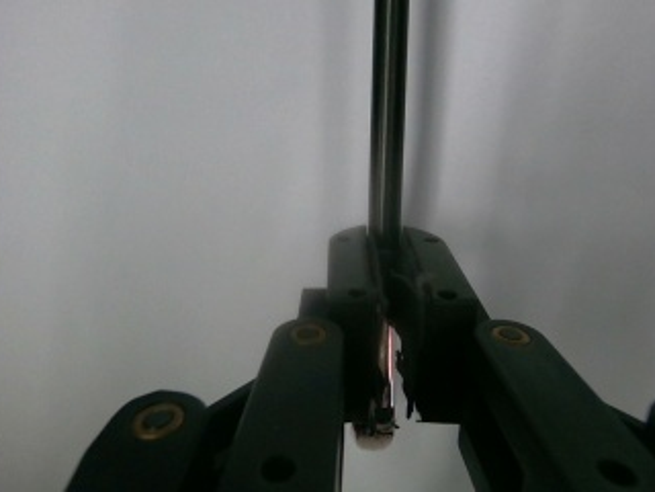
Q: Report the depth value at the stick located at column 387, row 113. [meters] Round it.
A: Depth: 0.09 metres.
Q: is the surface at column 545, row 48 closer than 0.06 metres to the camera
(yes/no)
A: No.
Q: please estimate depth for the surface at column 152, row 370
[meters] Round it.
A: Maybe 0.16 metres.
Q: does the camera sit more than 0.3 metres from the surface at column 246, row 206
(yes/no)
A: No.
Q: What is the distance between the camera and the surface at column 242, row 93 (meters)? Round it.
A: That's 0.13 metres.
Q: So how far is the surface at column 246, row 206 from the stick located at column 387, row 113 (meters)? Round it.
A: Close to 0.06 metres.
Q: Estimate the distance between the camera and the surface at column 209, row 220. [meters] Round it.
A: About 0.14 metres from the camera.
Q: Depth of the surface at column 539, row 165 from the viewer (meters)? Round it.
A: Estimated at 0.12 metres.
